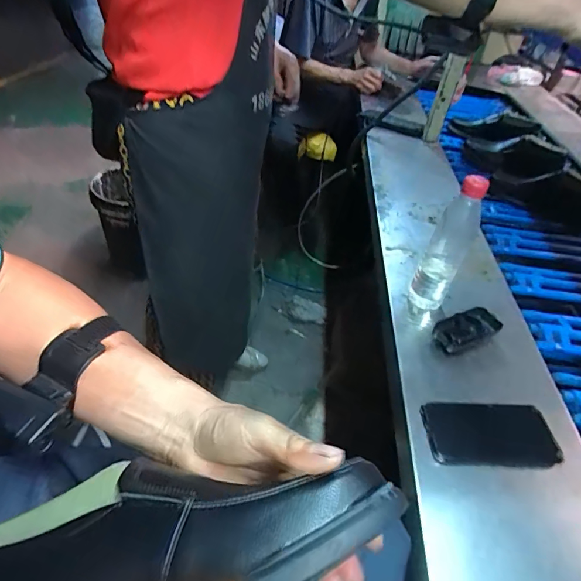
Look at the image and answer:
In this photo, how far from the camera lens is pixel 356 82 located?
1.729 m

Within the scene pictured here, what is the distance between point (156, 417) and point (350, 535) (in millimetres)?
158

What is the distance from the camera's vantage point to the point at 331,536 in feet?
0.712

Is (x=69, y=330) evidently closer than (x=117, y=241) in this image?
Yes

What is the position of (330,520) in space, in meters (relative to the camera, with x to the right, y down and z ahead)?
(0.022, 0.128, 0.225)

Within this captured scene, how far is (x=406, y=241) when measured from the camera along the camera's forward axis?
856mm

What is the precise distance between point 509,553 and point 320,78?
1826 mm

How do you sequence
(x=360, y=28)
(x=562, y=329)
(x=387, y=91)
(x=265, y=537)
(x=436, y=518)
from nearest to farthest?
(x=265, y=537) → (x=436, y=518) → (x=562, y=329) → (x=387, y=91) → (x=360, y=28)

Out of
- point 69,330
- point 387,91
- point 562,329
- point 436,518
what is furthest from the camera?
point 387,91

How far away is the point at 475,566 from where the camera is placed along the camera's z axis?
41.3cm

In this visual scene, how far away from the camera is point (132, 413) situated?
0.299 m

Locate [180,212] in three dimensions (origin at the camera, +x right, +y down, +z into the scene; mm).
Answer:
(-196, -140, 720)

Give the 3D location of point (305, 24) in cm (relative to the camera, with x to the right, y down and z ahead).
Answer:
(7.1, -126.0, 191.2)

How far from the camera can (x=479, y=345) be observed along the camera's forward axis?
2.086 ft

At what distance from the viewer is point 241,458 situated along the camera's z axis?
0.899ft

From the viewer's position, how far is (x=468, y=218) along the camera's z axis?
59.5 centimetres

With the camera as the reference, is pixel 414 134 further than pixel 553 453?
Yes

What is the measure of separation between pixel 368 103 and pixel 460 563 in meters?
1.631

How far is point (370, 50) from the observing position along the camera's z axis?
202.8 centimetres

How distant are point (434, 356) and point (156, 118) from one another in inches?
22.30

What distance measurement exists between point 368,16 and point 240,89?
4.766ft

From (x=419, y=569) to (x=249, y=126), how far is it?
69.3 cm

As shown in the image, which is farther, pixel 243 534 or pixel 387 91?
pixel 387 91
